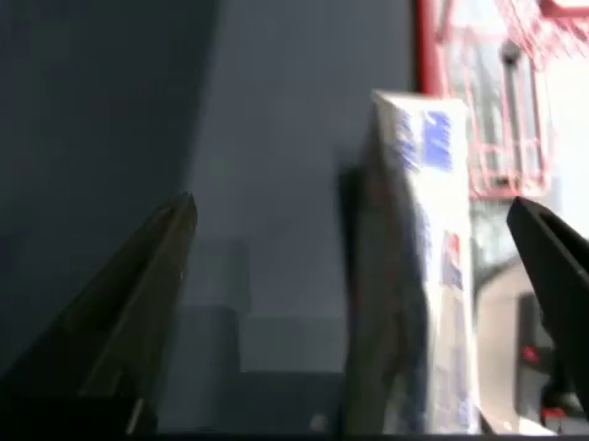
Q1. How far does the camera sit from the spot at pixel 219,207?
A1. Roughly 23.8cm from the viewpoint.

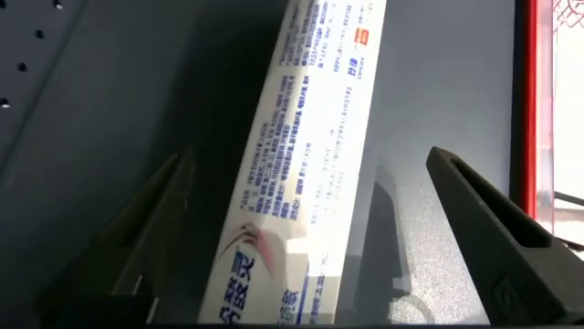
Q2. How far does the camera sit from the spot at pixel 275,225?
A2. Roughly 9.4cm from the viewpoint.

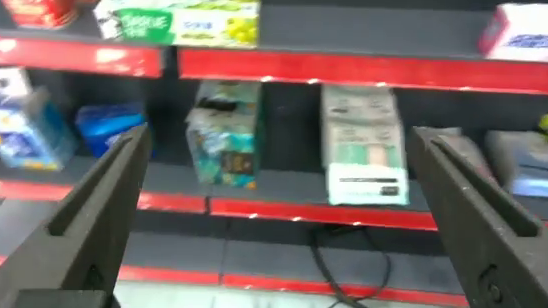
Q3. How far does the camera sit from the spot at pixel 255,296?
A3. Roughly 109.1cm from the viewpoint.

